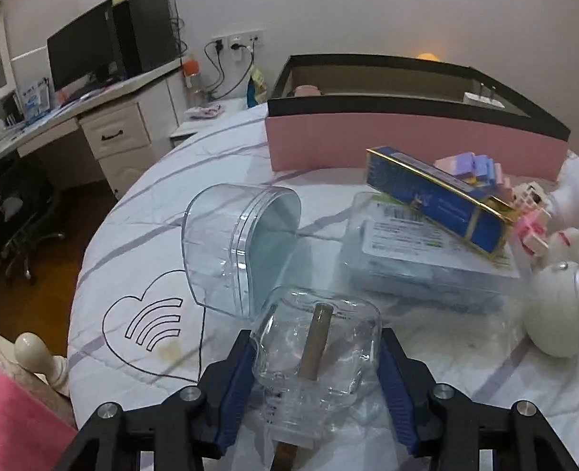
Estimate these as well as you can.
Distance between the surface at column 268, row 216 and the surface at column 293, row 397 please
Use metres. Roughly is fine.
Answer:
About 0.07 metres, straight-line.
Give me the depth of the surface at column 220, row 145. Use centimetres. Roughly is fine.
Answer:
Depth: 27 centimetres.
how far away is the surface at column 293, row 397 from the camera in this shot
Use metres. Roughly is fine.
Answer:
Roughly 0.09 metres.
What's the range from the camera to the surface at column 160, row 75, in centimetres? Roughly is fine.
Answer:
About 97 centimetres from the camera.
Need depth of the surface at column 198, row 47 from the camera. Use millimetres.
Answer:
Its depth is about 1156 millimetres.
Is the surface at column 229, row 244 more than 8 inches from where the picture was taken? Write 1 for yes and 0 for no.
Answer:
0
